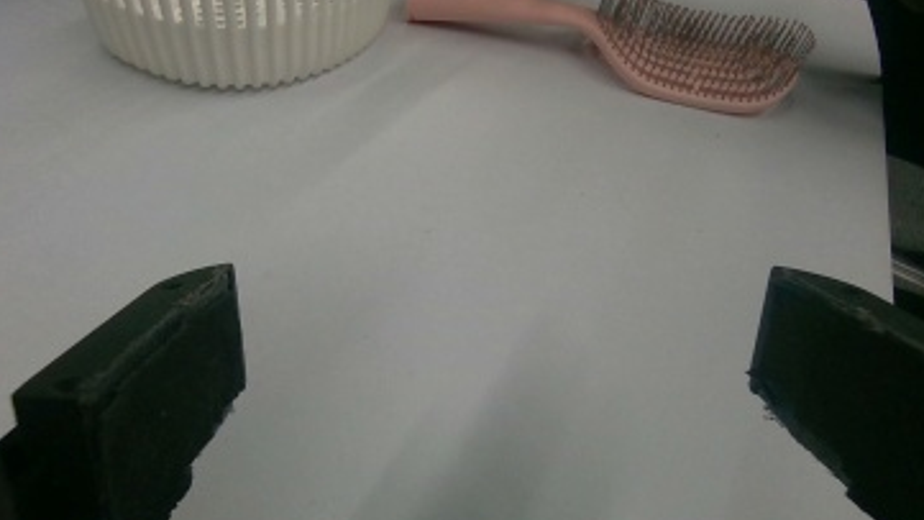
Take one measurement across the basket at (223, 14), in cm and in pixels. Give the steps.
Physical size ≈ 12.8 cm
Edge pixels: (90, 16), (385, 16)
Size in the image = 385 − 90 = 295 px
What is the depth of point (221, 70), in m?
0.230
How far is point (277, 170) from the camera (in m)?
0.219
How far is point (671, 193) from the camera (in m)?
0.251
